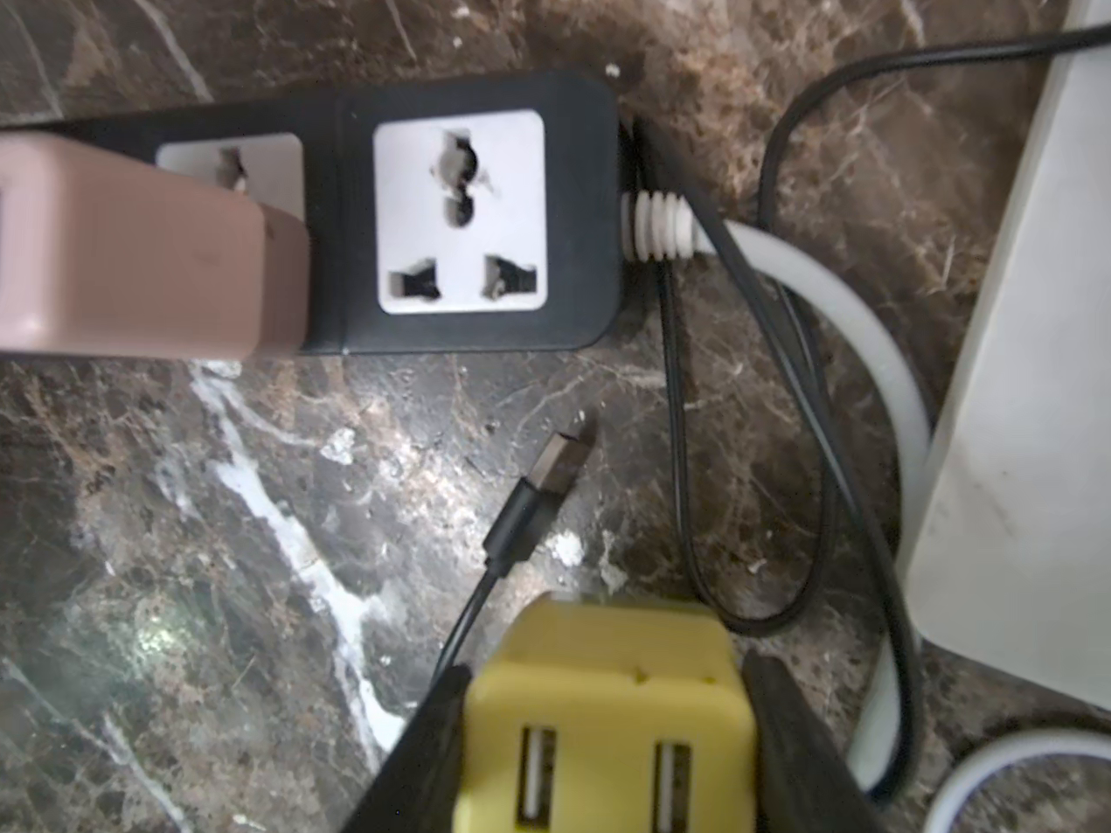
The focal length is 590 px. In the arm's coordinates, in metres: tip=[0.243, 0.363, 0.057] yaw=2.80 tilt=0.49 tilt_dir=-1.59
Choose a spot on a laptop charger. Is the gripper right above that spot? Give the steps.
Laptop charger: at (605, 745)
Spot straight below the gripper: (611, 695)
Offset right in the image ≈ 0.002 m
Offset up in the image ≈ 0.002 m
Image right, in the arm's axes = (cos(yaw), sin(yaw)) = (cos(2.80), sin(2.80)) = (-0.942, 0.335)
Image up, in the arm's axes = (-sin(yaw), cos(yaw)) = (-0.335, -0.942)
Move = offset right × image right + offset up × image up = 0.002 × (-0.942, 0.335) + 0.002 × (-0.335, -0.942) = (-0.003, -0.001) m
New position = tip + move = (0.243, 0.363) + (-0.003, -0.001) = (0.240, 0.362) m
Distance to move = √((-0.003)² + (-0.001)²) = 0.003 m
Lined up (within 0.02 m)? 0.003 < 0.02, so yes
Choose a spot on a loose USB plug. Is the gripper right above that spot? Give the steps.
Loose USB plug: at (558, 463)
Spot straight below the gripper: (611, 695)
Offset right in the image ≈ -0.018 m
Offset up in the image ≈ 0.029 m
Image right, in the arm's axes = (cos(yaw), sin(yaw)) = (cos(2.80), sin(2.80)) = (-0.942, 0.335)
Image up, in the arm's axes = (-sin(yaw), cos(yaw)) = (-0.335, -0.942)
Move = offset right × image right + offset up × image up = -0.018 × (-0.942, 0.335) + 0.029 × (-0.335, -0.942) = (0.007, -0.033) m
New position = tip + move = (0.243, 0.363) + (0.007, -0.033) = (0.250, 0.330) m
Distance to move = √(0.007² + (-0.033)²) = 0.034 m
Lined up (within 0.02 m)? 0.034 ≥ 0.02, so no
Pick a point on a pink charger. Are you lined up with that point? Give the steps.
Pink charger: at (73, 246)
Spot straight below the gripper: (611, 695)
Offset right in the image ≈ -0.063 m
Offset up in the image ≈ 0.064 m
Image right, in the arm's axes = (cos(yaw), sin(yaw)) = (cos(2.80), sin(2.80)) = (-0.942, 0.335)
Image up, in the arm's axes = (-sin(yaw), cos(yaw)) = (-0.335, -0.942)
Move = offset right × image right + offset up × image up = -0.063 × (-0.942, 0.335) + 0.064 × (-0.335, -0.942) = (0.038, -0.081) m
New position = tip + move = (0.243, 0.363) + (0.038, -0.081) = (0.281, 0.282) m
Distance to move = √(0.038² + (-0.081)²) = 0.089 m
Lined up (within 0.02 m)? 0.089 ≥ 0.02, so no
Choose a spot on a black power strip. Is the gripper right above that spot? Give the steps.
Black power strip: at (587, 109)
Spot straight below the gripper: (611, 695)
Offset right in the image ≈ -0.006 m
Offset up in the image ≈ 0.092 m
Image right, in the arm's axes = (cos(yaw), sin(yaw)) = (cos(2.80), sin(2.80)) = (-0.942, 0.335)
Image up, in the arm's axes = (-sin(yaw), cos(yaw)) = (-0.335, -0.942)
Move = offset right × image right + offset up × image up = -0.006 × (-0.942, 0.335) + 0.092 × (-0.335, -0.942) = (-0.025, -0.089) m
New position = tip + move = (0.243, 0.363) + (-0.025, -0.089) = (0.218, 0.274) m
Distance to move = √((-0.025)² + (-0.089)²) = 0.092 m
Lined up (within 0.02 m)? 0.092 ≥ 0.02, so no
